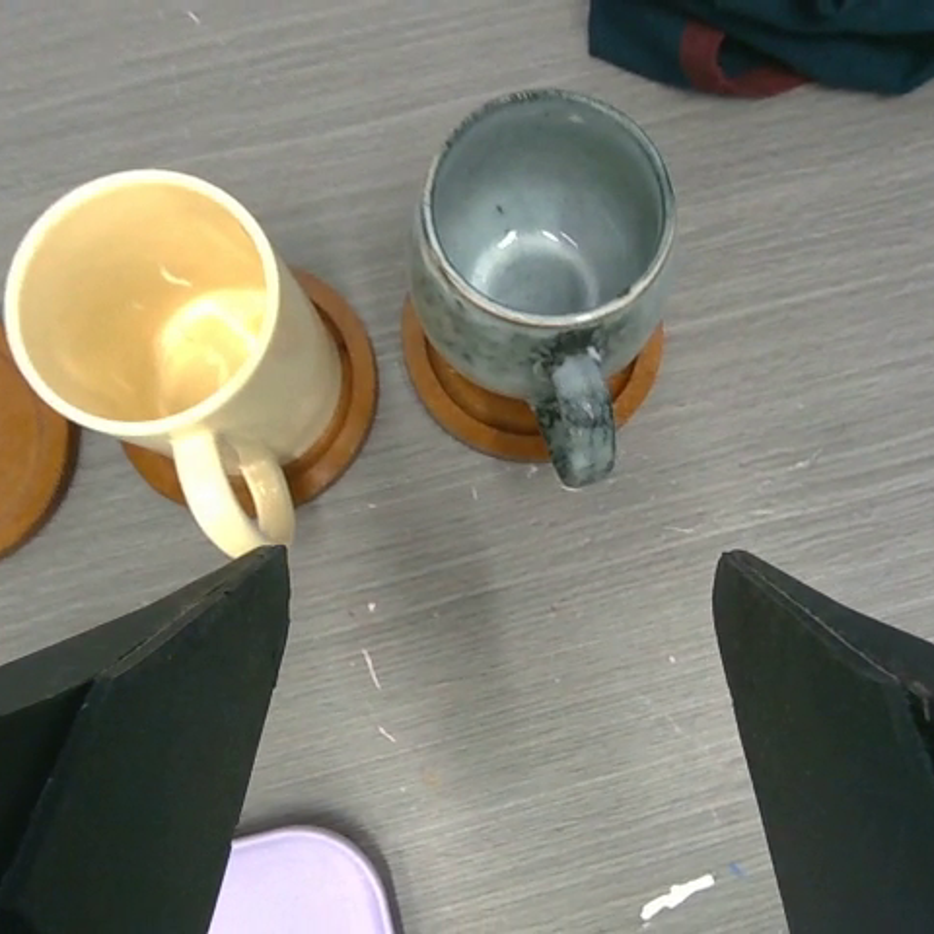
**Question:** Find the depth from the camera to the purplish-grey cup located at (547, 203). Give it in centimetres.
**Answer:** 30.4 centimetres

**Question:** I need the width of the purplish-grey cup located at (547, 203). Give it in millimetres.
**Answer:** 82 millimetres

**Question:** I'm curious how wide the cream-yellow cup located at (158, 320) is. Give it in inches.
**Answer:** 2.7 inches

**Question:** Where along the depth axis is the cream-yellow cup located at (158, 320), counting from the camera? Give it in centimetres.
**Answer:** 29.7 centimetres

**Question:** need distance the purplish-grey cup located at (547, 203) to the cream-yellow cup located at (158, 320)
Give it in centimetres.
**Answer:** 16.0 centimetres

